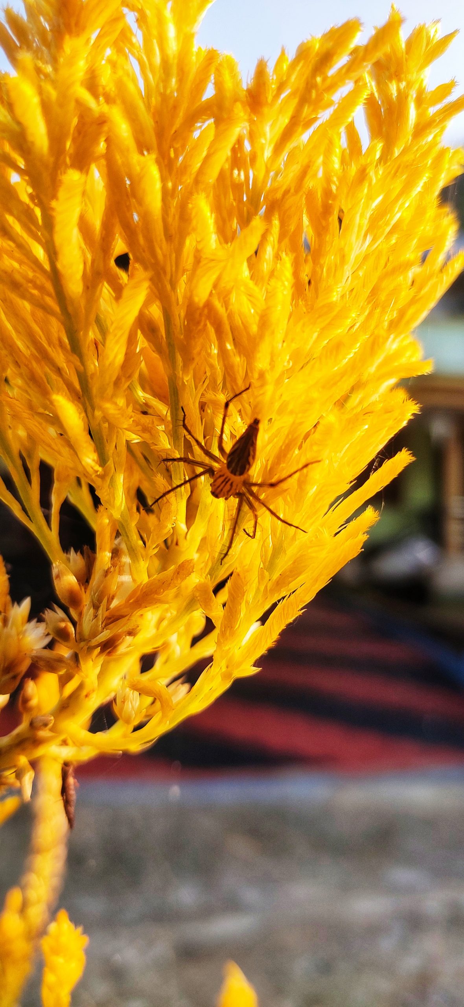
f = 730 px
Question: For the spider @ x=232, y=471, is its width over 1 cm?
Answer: Yes.

